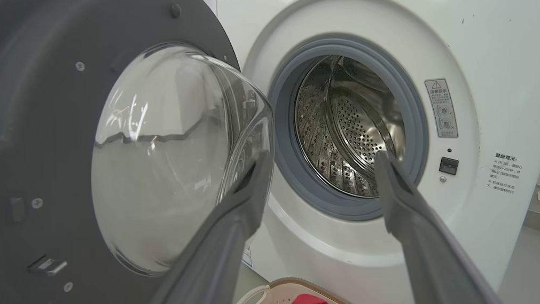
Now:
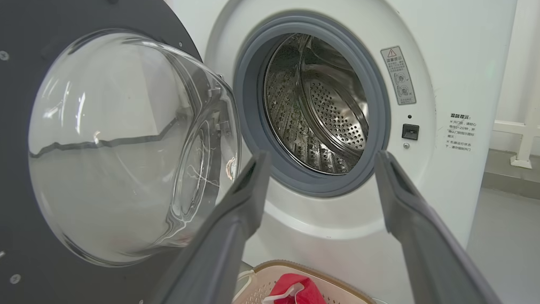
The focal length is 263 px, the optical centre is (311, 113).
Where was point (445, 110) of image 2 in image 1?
[490, 149]
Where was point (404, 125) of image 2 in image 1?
[442, 158]
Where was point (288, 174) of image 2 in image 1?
[311, 191]
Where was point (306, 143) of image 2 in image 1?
[329, 160]
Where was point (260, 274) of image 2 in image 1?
[275, 290]
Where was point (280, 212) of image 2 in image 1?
[301, 230]
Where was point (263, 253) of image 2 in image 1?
[281, 270]
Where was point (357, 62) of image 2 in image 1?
[399, 90]
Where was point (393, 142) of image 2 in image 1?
[429, 174]
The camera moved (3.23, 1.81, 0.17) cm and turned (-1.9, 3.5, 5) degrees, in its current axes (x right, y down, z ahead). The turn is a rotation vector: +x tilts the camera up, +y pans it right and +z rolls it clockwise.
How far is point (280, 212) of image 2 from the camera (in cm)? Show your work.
Match in image 1: (301, 230)
Lens distortion: small
With the camera's turn undone = (301, 230) rotated by (1.9, -3.5, -5) degrees = (295, 221)
Shift in x = 295 - 280 = 15 px
Pixels from centre = 295 - 311 = -16 px
Depth = (focal length * move right - pixels from centre * move ahead) / shift = (263 * 3.23 - (-16) * 0.17) / 15 = (849.49 - (-2.72)) / 15 = 852.21 / 15 = 56.8 cm
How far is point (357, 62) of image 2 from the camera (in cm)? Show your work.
Match in image 1: (399, 90)
Lens distortion: small
With the camera's turn undone = (399, 90) rotated by (1.9, -3.5, -5) degrees = (379, 75)
Shift in x = 379 - 357 = 22 px
Pixels from centre = 379 - 311 = 68 px
Depth = (focal length * move right - pixels from centre * move ahead) / shift = (263 * 3.23 - 68 * 0.17) / 22 = (849.49 - 11.56) / 22 = 837.93 / 22 = 38.1 cm
